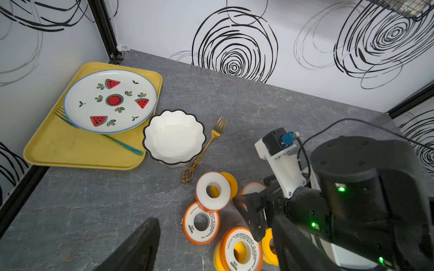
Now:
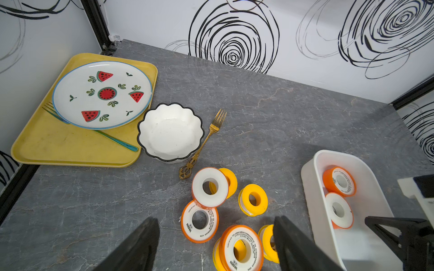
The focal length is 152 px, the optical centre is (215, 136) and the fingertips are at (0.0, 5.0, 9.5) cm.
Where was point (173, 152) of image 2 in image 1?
[176, 156]
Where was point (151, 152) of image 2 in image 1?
[156, 156]
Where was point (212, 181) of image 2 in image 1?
[214, 185]
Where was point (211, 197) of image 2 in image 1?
[213, 201]
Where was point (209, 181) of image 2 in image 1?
[213, 185]
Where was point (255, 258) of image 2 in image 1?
[254, 259]
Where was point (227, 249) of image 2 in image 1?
[227, 250]
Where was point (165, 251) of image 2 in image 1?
[167, 252]
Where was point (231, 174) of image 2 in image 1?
[232, 179]
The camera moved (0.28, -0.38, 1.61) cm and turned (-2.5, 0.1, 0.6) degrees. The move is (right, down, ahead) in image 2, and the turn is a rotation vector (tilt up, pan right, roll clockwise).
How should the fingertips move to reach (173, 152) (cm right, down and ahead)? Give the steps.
In image 1: (176, 156)
Lens distortion: small
Without the rotation = (176, 156) rotated by (2.5, -0.1, -0.6) degrees = (176, 150)
Shift in x = 176 − 173 = 3 px, too small to triangulate
Depth by eye ≈ 34.4 cm
Right of the camera ≈ -9.6 cm
Down from the camera ≈ 3.3 cm
From the fingertips = (right, down, depth) − fingertips = (-9.6, 3.3, 34.4) − (0.0, 5.0, 9.5) = (-9.6, -1.7, 24.9) cm
Is that point where the fingertips would close? no
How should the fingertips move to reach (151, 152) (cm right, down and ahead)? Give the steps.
In image 1: (156, 156)
Lens distortion: small
Without the rotation = (156, 156) rotated by (2.5, -0.1, -0.6) degrees = (156, 150)
Shift in x = 156 − 151 = 5 px, too small to triangulate
Depth by eye ≈ 31.9 cm
Right of the camera ≈ -13.4 cm
Down from the camera ≈ 3.1 cm
From the fingertips = (right, down, depth) − fingertips = (-13.4, 3.1, 31.9) − (0.0, 5.0, 9.5) = (-13.4, -1.9, 22.4) cm
Is that point where the fingertips would close? no
